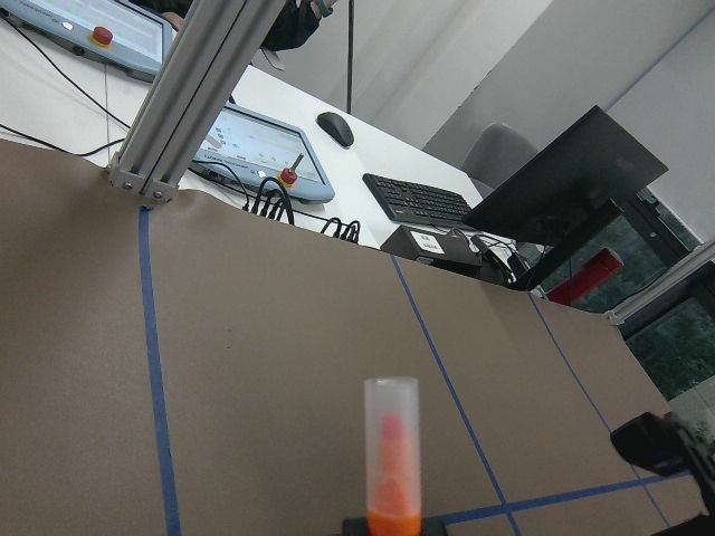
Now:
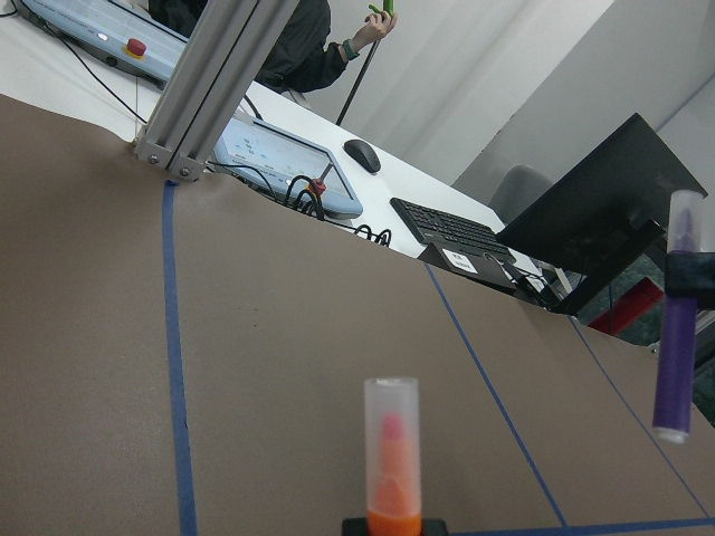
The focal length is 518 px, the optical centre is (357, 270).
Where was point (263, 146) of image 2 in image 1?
[234, 134]
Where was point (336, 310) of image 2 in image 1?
[304, 320]
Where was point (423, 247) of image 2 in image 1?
[394, 227]
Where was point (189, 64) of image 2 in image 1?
[157, 102]
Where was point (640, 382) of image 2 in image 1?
[592, 352]
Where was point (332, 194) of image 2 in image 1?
[304, 181]
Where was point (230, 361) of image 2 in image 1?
[207, 386]
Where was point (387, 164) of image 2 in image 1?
[360, 136]
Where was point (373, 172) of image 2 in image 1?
[346, 146]
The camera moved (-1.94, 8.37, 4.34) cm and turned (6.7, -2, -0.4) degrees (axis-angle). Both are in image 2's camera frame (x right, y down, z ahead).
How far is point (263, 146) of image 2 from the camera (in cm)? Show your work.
In image 1: (234, 134)
Lens distortion: small
With the camera's turn undone = (234, 134) rotated by (-6.7, 2, 0.4) degrees = (256, 197)
Shift in y = 197 - 146 = 51 px
Pixels from centre = 197 - 270 = -73 px
Depth = (focal length × move down - pixels from centre × move ahead) / shift = (518 × 8.37 - (-73) × 4.34) / 51 = (4335.66 - (-316.82)) / 51 = 4652.48 / 51 = 91.2 cm
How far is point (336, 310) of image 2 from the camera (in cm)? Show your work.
In image 1: (304, 320)
Lens distortion: small
With the camera's turn undone = (304, 320) rotated by (-6.7, 2, 0.4) degrees = (321, 382)
Shift in y = 382 - 310 = 72 px
Pixels from centre = 382 - 270 = 112 px
Depth = (focal length × move down - pixels from centre × move ahead) / shift = (518 × 8.37 - 112 × 4.34) / 72 = (4335.66 - 486.08) / 72 = 3849.58 / 72 = 53.5 cm
